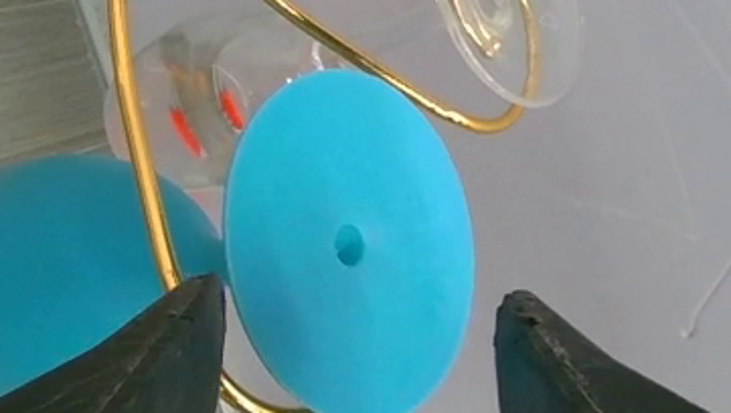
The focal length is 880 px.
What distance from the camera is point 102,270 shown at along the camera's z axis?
0.734 feet

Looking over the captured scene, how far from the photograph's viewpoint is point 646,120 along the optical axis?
14.72 inches

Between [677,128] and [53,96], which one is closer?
[677,128]

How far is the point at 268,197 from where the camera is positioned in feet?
0.56

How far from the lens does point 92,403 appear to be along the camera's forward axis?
90 mm

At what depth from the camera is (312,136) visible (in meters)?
0.18

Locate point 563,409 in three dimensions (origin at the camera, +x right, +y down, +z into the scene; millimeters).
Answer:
(20, 21, 90)

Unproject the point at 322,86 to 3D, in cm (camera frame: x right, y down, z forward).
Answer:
(-0.9, -2.5, 18.4)

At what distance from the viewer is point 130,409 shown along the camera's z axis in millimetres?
90

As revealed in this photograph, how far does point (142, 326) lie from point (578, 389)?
2.25 inches

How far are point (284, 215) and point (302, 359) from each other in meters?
0.03

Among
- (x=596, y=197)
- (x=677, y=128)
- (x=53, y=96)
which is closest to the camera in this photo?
(x=677, y=128)

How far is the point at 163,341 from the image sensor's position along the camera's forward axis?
109 millimetres

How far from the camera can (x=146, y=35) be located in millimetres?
534

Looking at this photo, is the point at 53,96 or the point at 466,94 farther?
the point at 53,96

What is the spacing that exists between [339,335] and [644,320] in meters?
0.27

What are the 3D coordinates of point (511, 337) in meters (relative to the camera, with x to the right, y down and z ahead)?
(0.021, 0.019, 0.125)

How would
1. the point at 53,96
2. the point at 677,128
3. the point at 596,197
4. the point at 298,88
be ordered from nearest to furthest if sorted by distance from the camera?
the point at 298,88 → the point at 677,128 → the point at 596,197 → the point at 53,96

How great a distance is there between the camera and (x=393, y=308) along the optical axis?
0.635 feet

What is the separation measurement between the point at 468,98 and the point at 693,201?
116mm

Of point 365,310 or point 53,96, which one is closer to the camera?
point 365,310

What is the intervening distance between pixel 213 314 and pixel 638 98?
28.4cm

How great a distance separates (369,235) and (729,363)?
26.0 cm
